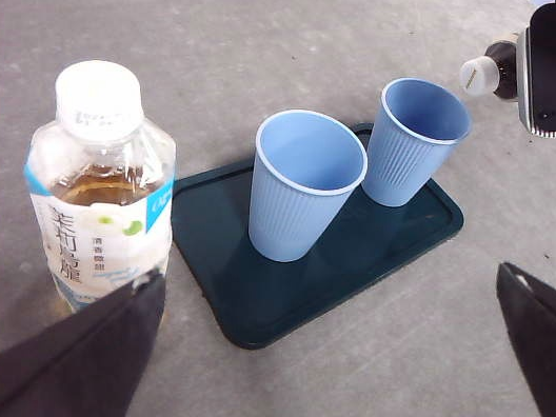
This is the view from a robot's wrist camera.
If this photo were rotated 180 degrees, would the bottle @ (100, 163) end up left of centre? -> no
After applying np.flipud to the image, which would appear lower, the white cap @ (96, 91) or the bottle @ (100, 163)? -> the white cap
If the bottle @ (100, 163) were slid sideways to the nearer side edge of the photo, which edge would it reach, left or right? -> left
